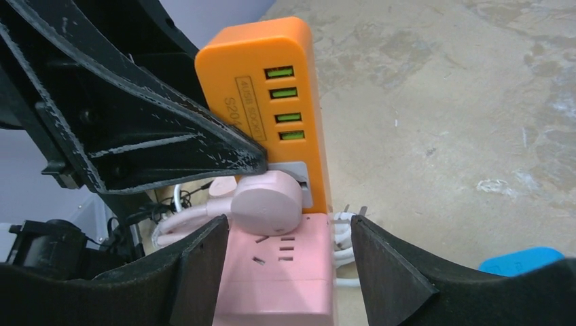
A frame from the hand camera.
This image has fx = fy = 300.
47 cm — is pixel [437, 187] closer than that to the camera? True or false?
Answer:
true
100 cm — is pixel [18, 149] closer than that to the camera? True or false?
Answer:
true
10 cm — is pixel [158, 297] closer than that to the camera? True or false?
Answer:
true
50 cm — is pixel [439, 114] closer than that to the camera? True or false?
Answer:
true
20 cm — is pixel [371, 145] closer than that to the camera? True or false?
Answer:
false
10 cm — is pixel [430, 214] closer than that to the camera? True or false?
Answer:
false
